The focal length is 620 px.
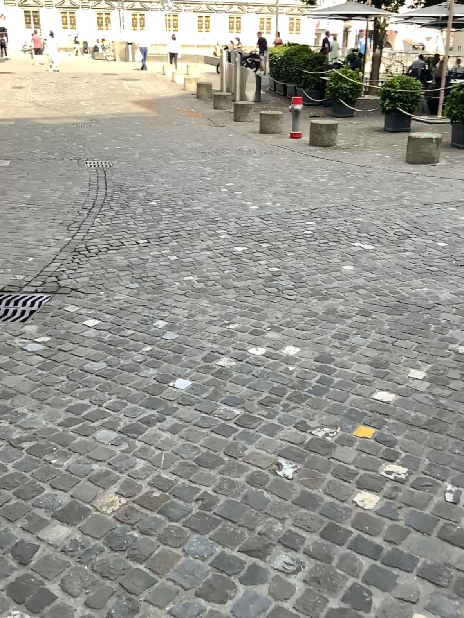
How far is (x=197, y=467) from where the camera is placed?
8.02ft

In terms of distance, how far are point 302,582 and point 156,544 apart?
490mm

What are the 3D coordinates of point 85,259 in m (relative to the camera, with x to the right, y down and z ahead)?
(-1.17, -0.39, 5.02)

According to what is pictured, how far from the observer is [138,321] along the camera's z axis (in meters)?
3.85

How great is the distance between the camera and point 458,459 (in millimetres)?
2434

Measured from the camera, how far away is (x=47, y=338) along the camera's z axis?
3.65 m

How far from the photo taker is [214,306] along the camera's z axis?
4052mm

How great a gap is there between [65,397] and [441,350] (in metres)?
1.97

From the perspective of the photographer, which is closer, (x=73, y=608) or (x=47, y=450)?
(x=73, y=608)

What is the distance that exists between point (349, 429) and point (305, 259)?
2.45m

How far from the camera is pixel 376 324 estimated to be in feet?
12.2

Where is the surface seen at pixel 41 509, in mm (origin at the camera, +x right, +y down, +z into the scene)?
(-664, 698, 2209)

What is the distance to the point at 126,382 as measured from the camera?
10.2 ft

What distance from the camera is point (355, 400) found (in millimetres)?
2893

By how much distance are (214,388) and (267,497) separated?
86 cm

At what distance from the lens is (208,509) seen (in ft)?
7.24

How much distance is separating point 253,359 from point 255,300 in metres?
0.87

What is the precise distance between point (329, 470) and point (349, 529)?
329 mm

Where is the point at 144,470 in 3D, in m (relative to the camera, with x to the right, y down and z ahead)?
(-0.34, 0.62, 2.42)
